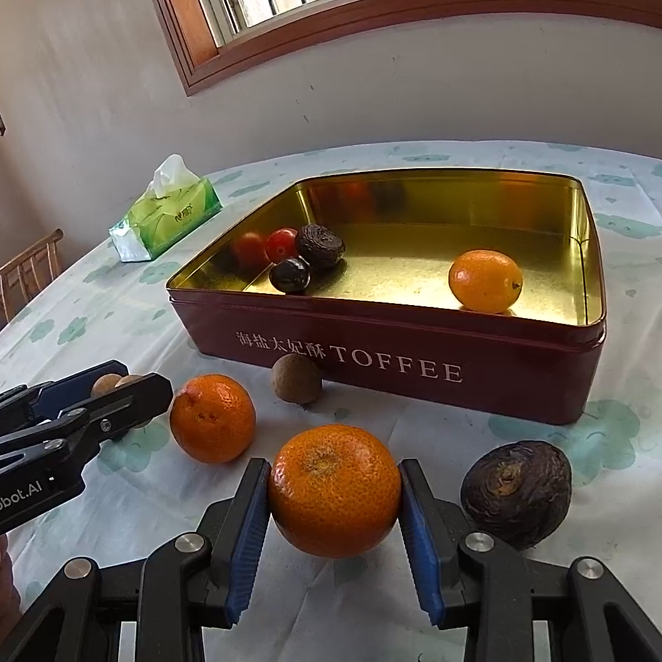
Measured across, the orange @ (336, 481) comes to 0.037m.
The z-distance from the camera to the dark wrinkled avocado @ (516, 492) is 0.105m.
For the orange @ (336, 481) versus the green tissue pack, closer to the camera is the orange.
From the green tissue pack @ (179, 201) to the orange @ (336, 481) it is 0.455m.
The small brown fruit @ (294, 373) is roughly 0.023m across.
